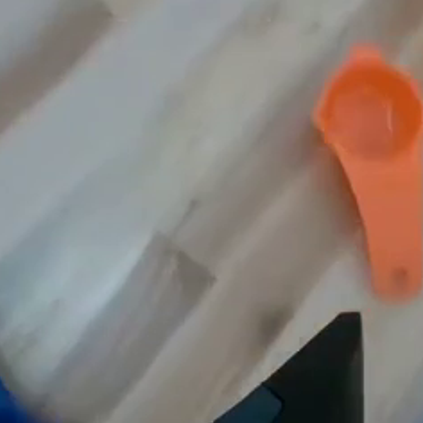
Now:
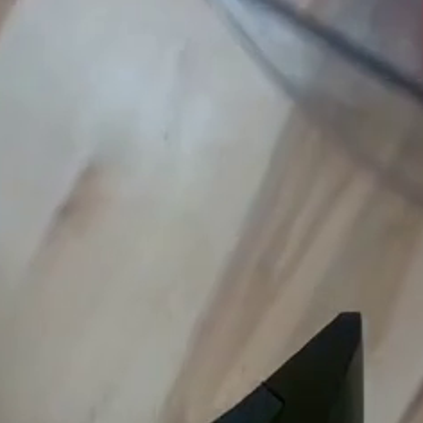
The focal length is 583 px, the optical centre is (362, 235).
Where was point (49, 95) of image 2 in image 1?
out of view
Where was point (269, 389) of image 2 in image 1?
on the gripper
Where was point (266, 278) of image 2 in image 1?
out of view
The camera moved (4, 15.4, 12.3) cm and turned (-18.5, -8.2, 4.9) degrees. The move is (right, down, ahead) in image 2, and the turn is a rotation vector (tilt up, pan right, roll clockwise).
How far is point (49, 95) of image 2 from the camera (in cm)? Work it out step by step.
In image 1: out of view, so can't triangulate
Depth by eye ≈ 18.5 cm
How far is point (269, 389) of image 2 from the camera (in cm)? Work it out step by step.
In image 1: it moves with the camera, so can't triangulate
Depth by eye ≈ 7.3 cm
